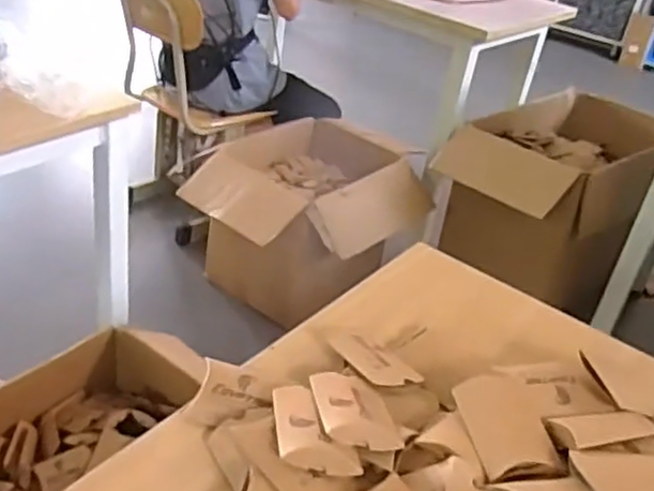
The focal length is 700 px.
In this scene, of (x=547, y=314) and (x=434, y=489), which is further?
(x=547, y=314)

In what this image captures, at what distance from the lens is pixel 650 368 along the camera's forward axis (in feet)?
2.177

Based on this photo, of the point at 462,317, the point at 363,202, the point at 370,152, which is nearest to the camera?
the point at 462,317

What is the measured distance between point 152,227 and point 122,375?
3.520ft

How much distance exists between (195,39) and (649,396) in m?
1.454

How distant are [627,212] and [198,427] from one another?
1471mm

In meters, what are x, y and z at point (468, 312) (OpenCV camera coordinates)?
(0.141, 0.066, 0.713)

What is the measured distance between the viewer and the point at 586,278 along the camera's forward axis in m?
1.795

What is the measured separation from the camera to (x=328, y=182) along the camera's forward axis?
6.165 feet

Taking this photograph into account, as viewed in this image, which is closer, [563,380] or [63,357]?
[563,380]

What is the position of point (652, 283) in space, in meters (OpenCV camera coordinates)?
(1.000, 0.112, 2.200)

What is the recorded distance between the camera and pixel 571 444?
19.96 inches

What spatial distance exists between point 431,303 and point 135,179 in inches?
64.14

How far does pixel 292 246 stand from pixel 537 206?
2.204ft

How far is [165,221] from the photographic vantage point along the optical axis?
225.5 cm

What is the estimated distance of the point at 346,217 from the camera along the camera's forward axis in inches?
65.06

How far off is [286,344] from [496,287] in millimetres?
262

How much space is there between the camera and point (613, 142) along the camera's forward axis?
221.0 centimetres

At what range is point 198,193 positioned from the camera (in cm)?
168.5

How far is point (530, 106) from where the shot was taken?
2203mm

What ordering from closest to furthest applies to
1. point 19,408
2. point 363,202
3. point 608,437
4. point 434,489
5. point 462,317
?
point 434,489
point 608,437
point 462,317
point 19,408
point 363,202

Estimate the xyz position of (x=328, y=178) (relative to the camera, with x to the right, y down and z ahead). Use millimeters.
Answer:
(1, -183, 1884)

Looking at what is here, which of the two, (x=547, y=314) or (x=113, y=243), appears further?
(x=113, y=243)
